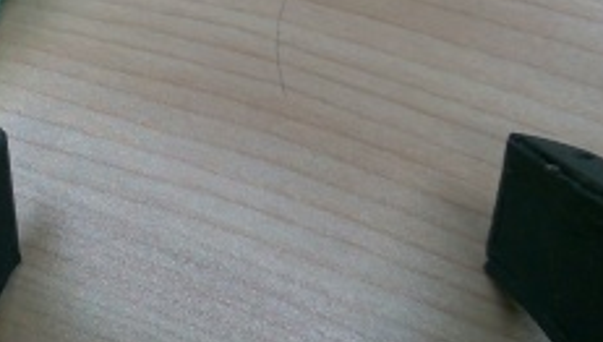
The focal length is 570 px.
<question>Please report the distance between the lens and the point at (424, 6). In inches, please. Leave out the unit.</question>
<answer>5.0</answer>
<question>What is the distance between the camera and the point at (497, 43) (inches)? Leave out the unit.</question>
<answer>5.0</answer>
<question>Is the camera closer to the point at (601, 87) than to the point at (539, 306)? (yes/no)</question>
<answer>no</answer>
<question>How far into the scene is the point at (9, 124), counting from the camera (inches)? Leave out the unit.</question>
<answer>4.0</answer>
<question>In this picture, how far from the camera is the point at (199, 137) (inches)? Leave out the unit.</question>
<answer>4.2</answer>
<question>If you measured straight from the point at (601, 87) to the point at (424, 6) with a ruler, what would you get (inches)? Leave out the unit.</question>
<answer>1.5</answer>
